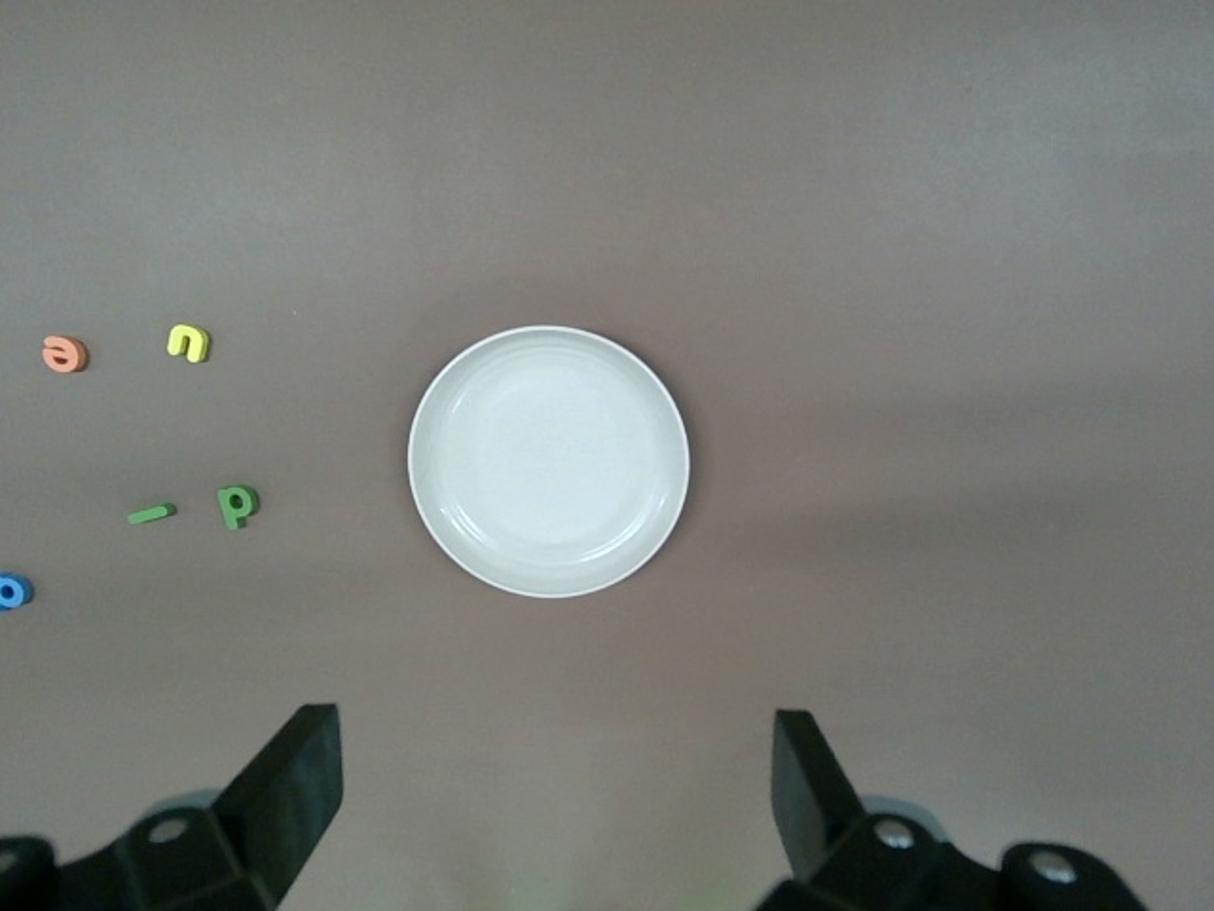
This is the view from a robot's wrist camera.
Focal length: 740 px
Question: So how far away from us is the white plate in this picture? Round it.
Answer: The white plate sits 21 inches from the camera.

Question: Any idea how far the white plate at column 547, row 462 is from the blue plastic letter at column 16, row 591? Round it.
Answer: The distance of the white plate at column 547, row 462 from the blue plastic letter at column 16, row 591 is about 17 inches.

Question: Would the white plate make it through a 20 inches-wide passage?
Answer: Yes.

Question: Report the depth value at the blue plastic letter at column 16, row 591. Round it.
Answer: The camera sees the blue plastic letter at column 16, row 591 at a depth of 22 inches.

